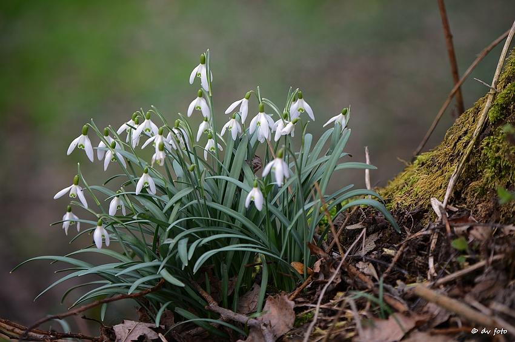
To fit around the snowdrop flower at 262,124, the fingers should spread 14 mm.
The thin twig at 455,89 has a width of 4 mm.
The clump of snowdrops at 206,199 is approximately 222 mm in width.
The direct distance between the clump of snowdrops at 206,199 and the snowdrop flower at 262,124 works out to 62 mm.
The maximum extent of the snowdrop flower at 262,124 is roughly 23 mm.
In camera coordinates, the thin twig at 455,89 has a depth of 391 mm.
